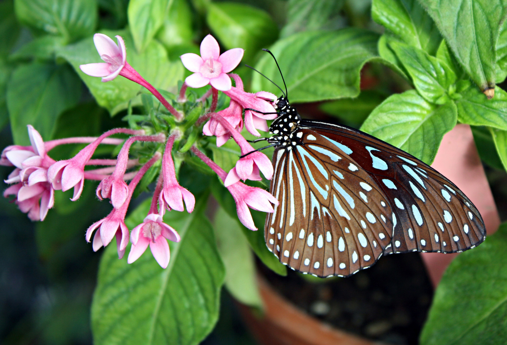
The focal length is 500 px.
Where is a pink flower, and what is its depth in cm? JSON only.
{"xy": [172, 184], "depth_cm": 9.2}
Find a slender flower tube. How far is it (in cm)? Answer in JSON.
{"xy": [119, 67], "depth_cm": 8.9}
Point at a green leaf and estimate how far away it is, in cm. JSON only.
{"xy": [318, 64], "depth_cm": 12.6}
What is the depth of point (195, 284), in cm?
12.9
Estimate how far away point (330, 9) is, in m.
0.146
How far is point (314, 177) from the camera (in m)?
0.112
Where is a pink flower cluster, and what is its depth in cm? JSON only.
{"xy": [115, 175], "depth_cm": 9.3}
